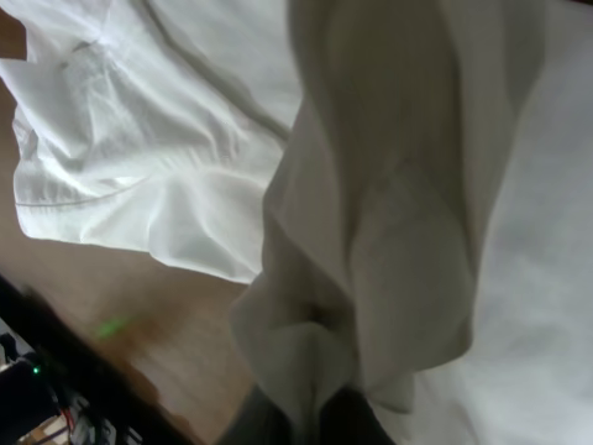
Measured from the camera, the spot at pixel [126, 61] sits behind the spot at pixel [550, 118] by 0.09 metres.
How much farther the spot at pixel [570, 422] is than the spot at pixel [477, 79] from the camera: 0.03 metres.
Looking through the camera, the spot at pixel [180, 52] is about 0.22 metres away.
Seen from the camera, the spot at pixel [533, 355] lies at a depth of 0.17 metres.
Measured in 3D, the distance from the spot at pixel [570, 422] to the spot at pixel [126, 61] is 0.29 metres.
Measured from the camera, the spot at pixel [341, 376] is 0.08 metres away.
